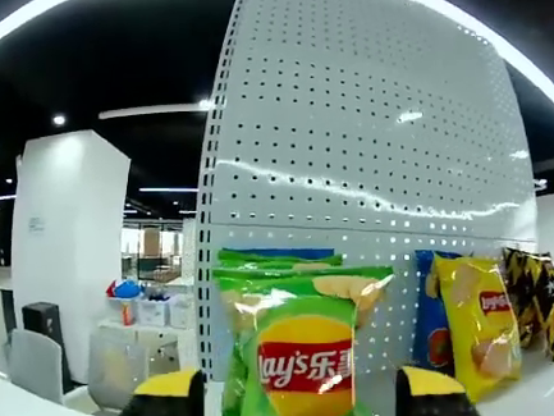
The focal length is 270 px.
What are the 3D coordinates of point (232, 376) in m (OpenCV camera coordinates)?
(-0.040, 0.135, 0.186)

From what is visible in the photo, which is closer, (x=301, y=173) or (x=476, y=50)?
(x=301, y=173)

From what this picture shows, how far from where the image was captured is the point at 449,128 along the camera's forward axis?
40.5 cm

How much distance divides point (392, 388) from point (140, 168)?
14.825 feet

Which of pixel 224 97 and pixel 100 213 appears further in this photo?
pixel 100 213

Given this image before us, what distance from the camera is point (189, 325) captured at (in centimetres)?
207.5

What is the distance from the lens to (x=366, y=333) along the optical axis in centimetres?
32.9

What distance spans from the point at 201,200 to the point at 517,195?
24.17 inches

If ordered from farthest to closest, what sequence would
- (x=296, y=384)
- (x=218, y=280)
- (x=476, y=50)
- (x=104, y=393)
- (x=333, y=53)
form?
(x=104, y=393)
(x=476, y=50)
(x=333, y=53)
(x=218, y=280)
(x=296, y=384)

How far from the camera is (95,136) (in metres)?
2.252

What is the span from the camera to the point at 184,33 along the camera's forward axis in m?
1.677

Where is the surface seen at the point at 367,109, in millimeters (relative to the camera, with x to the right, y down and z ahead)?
(139, -160, 390)

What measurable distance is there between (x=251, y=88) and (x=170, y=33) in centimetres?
192.3

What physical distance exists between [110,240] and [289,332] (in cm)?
306.1

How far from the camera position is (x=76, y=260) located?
1890 millimetres

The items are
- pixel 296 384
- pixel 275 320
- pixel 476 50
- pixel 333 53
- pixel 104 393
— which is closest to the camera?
pixel 296 384

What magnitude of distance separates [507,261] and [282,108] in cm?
49.9

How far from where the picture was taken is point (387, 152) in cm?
38.2

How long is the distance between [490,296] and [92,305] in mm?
2805

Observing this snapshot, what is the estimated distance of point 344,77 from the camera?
1.296 feet

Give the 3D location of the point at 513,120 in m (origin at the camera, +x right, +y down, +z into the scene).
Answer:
(0.562, -0.242, 0.441)

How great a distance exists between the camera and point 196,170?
167.25 inches

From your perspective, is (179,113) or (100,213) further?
(179,113)
